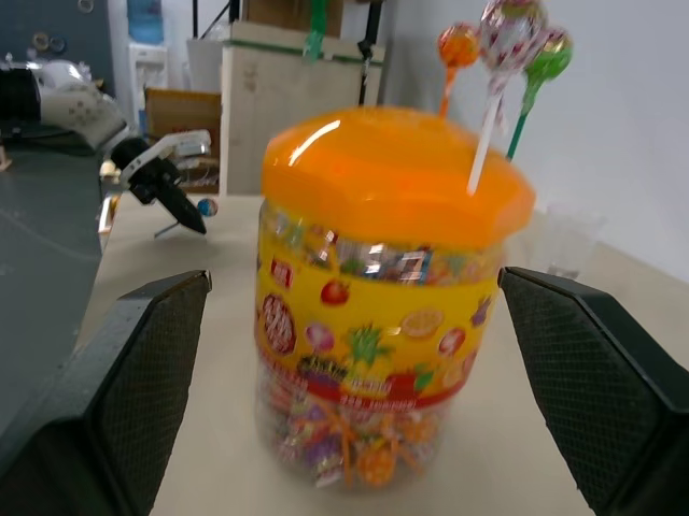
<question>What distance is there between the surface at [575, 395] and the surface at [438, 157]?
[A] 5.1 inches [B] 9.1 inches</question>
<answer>A</answer>
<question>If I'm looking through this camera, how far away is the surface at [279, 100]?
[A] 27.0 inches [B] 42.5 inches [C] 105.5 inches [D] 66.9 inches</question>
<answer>B</answer>
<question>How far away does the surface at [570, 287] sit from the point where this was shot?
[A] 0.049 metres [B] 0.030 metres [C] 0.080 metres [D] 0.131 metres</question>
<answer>C</answer>
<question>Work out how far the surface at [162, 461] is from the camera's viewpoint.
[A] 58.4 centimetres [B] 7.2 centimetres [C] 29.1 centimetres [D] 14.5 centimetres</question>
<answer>B</answer>
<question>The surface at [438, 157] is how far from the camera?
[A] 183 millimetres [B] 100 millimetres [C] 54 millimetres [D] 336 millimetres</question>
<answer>A</answer>
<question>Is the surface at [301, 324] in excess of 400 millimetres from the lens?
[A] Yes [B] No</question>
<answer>B</answer>
